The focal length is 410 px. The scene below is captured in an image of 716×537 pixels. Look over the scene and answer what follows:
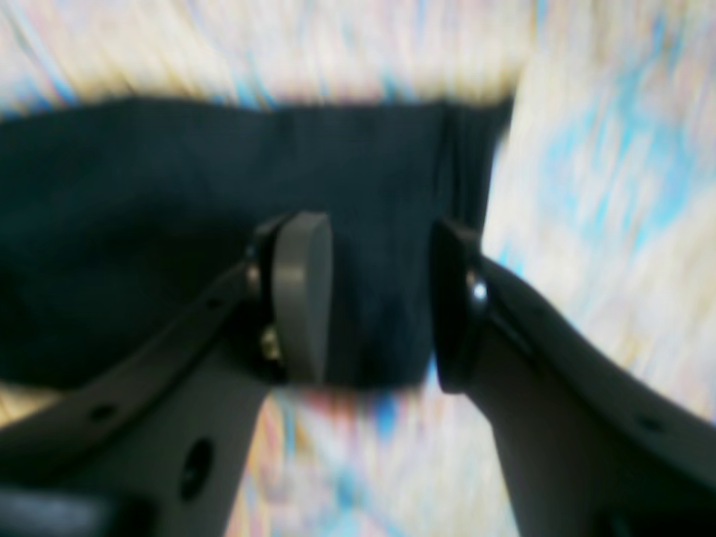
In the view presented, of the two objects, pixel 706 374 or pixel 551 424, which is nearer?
pixel 551 424

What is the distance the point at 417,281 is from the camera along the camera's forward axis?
0.20m

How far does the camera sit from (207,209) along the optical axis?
0.21 m

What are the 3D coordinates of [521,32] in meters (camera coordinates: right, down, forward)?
(0.106, -0.153, 0.260)

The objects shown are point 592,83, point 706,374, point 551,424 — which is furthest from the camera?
point 592,83

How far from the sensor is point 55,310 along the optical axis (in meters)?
0.20

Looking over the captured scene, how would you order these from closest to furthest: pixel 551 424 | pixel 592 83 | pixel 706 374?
pixel 551 424 < pixel 706 374 < pixel 592 83

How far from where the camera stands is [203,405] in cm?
7.1

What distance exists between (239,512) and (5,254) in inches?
6.60

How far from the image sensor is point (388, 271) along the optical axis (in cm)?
20.1

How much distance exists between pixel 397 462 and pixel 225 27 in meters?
0.28

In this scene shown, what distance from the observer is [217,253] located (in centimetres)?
20.6

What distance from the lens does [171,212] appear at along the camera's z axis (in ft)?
0.69

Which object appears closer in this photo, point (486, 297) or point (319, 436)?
point (486, 297)

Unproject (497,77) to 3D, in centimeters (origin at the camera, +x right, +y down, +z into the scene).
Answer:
(8.7, -11.9, 25.0)

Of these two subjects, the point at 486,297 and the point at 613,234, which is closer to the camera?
the point at 486,297

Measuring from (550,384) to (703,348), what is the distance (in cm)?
19.9

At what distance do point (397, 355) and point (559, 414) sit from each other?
0.479ft

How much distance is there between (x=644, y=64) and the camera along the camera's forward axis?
250mm

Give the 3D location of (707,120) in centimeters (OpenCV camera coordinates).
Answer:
(21.0, -8.9, 23.7)

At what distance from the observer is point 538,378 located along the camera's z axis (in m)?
0.07

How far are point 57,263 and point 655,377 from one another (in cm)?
30.0

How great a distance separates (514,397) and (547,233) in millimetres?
167
